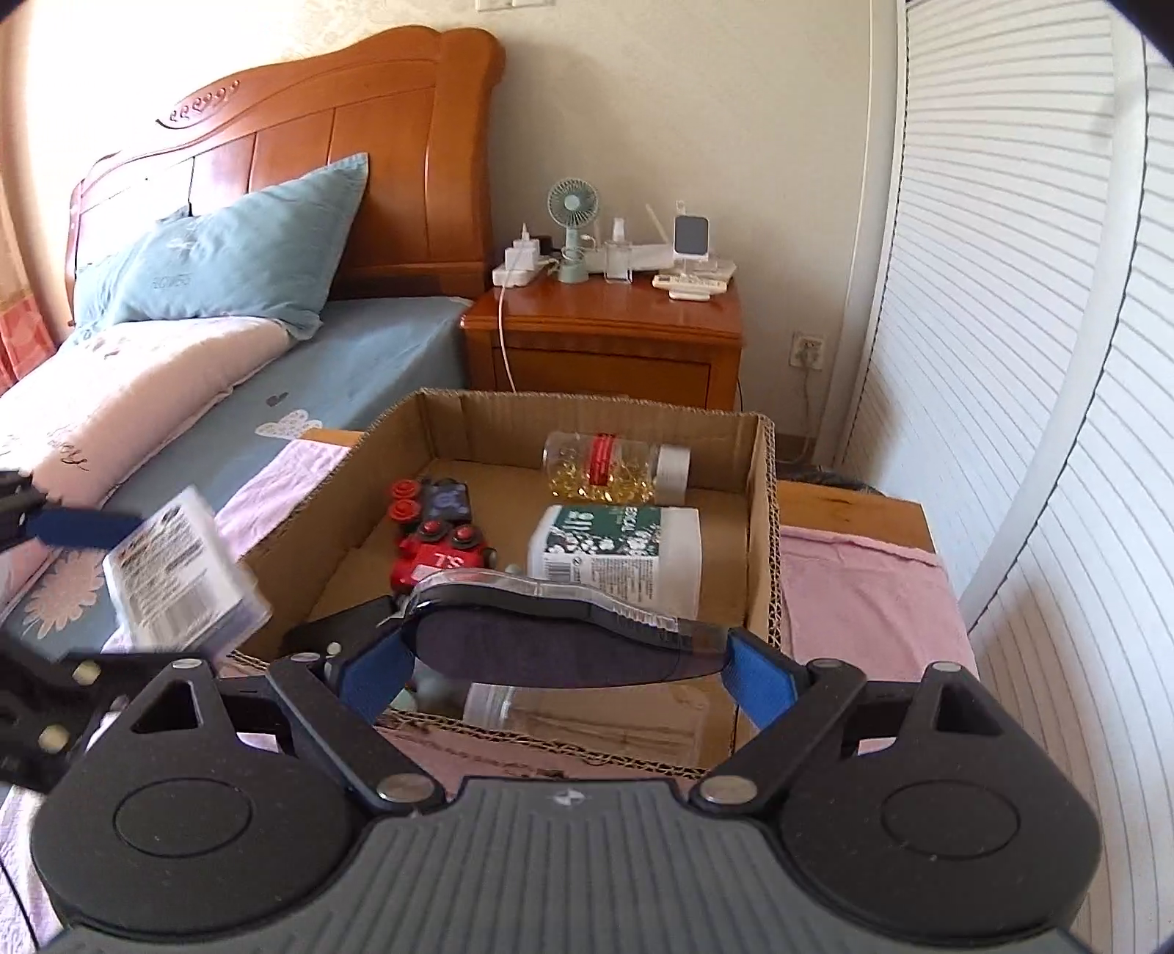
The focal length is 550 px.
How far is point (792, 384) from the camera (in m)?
1.235
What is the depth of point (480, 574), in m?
0.124
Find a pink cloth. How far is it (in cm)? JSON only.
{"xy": [870, 604], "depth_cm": 29.9}
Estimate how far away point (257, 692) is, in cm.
7.8
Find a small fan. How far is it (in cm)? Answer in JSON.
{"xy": [572, 203], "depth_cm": 93.3}
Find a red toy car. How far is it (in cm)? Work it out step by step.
Location: (438, 548)
Edge pixels: (394, 563), (483, 537)
Span in the image = sqrt((483 - 394)^2 + (563 - 537)^2) = 93 px
Actual span: about 5.2 cm
Depth = focal length * actual span / span in the image = 550 * 5.2 / 93 = 30.8 cm
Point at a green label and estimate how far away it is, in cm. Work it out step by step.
Location: (596, 531)
Edge pixels: (550, 530), (661, 532)
Span in the image = sqrt((661 - 550)^2 + (532 - 530)^2) = 111 px
Actual span: about 5.5 cm
Depth = focal length * actual span / span in the image = 550 * 5.5 / 111 = 27.3 cm
